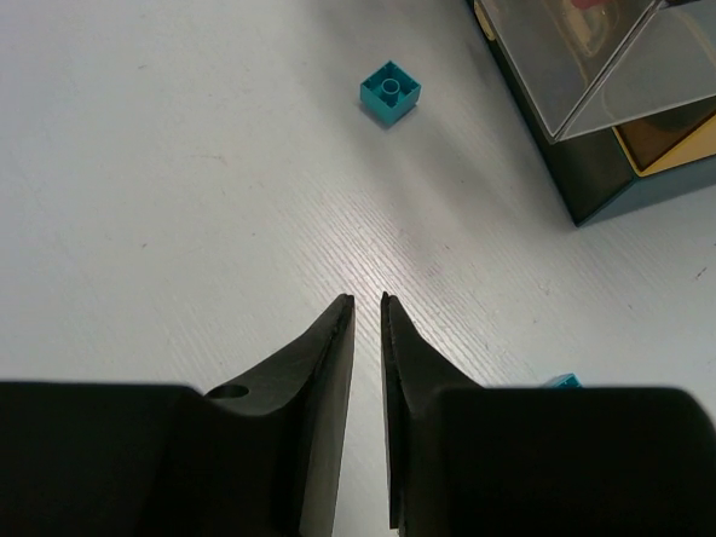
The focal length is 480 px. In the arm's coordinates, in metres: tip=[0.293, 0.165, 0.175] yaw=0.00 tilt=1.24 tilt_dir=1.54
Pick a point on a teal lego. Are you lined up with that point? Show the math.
Teal lego: at (391, 90)
Going straight down, the gripper lands at: (356, 368)
Offset right in the picture ~ 0.019 m
Offset up in the picture ~ 0.199 m
Picture right, in the arm's axes = (cos(yaw), sin(yaw)) = (cos(0.00), sin(0.00)) = (1.000, 0.000)
Picture up, in the arm's axes = (-sin(yaw), cos(yaw)) = (0.000, 1.000)
Move = offset right * picture right + offset up * picture up = 0.019 * (1.000, 0.000) + 0.199 * (0.000, 1.000) = (0.019, 0.199) m
Goal = tip + move = (0.293, 0.165) + (0.019, 0.199) = (0.312, 0.364) m
Distance to move = sqrt(0.019**2 + 0.199**2) = 0.200 m
Lined up (within 0.02 m)? 0.200 >= 0.02, so no
